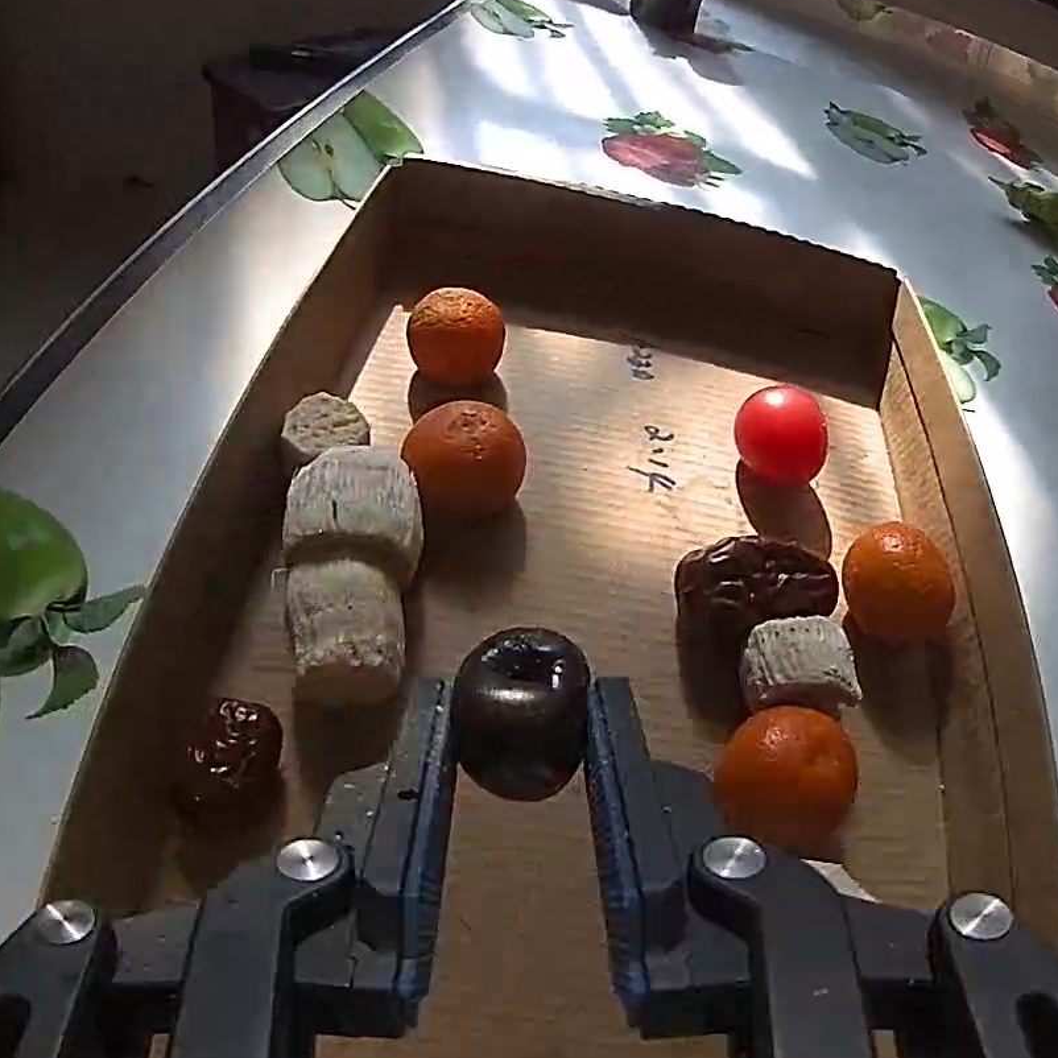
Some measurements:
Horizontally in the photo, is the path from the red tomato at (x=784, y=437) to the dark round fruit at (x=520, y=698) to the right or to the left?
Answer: Left.
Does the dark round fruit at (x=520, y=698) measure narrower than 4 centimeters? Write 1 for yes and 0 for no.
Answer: 1
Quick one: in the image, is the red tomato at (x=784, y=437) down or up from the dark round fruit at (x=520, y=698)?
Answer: Up.
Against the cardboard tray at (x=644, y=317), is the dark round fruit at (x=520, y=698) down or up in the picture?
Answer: Down.
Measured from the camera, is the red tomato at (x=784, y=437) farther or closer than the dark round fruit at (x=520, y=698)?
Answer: Farther.
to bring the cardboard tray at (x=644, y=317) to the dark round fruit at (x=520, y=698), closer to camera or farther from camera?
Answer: Closer.
